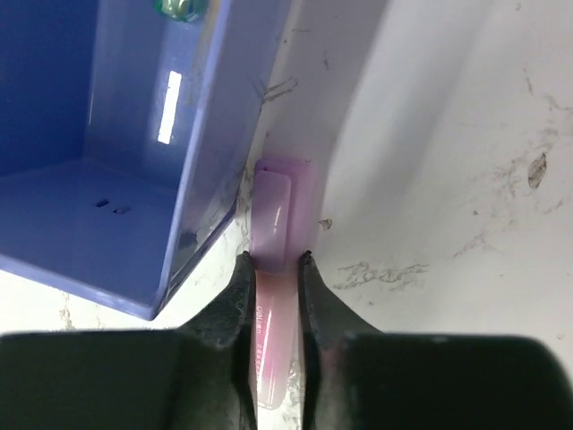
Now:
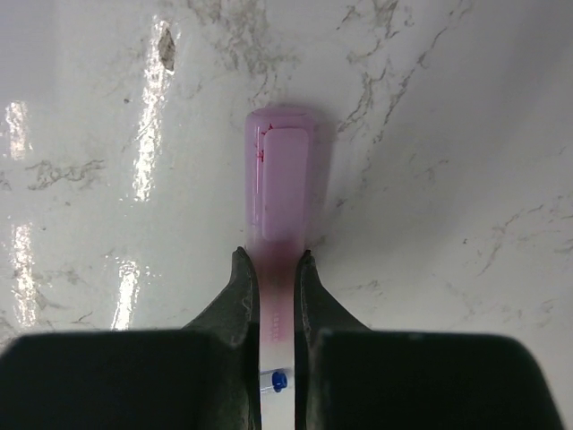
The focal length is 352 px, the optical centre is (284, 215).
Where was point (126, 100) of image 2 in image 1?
[475, 212]
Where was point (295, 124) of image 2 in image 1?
moved
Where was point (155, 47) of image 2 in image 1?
[525, 167]
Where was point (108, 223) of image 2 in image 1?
[409, 324]
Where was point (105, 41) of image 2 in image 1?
[473, 161]
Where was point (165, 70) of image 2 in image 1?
[528, 187]
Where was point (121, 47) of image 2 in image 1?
[489, 166]
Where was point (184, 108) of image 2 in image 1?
[536, 222]
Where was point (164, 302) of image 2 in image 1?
hidden
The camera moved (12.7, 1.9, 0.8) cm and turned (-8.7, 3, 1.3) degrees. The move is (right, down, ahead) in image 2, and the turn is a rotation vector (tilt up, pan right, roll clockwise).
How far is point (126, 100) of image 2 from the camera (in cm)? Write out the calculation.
In image 1: (475, 212)
Lens distortion: small
Without the rotation = (475, 212) rotated by (8.7, -3, -1.3) degrees = (453, 155)
Disparity in x = 453 - 126 = 327 px
Pixels from centre = 453 - 284 = 169 px
Depth = (focal length * move right - pixels from centre * move ahead) / disparity = (352 * 12.7 - 169 * 0.8) / 327 = (4470.4 - 135.2) / 327 = 4335.2 / 327 = 13.3 cm
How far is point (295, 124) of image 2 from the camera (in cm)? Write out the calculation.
In image 1: it moved, so can't triangulate
Estimated depth: about 11.7 cm
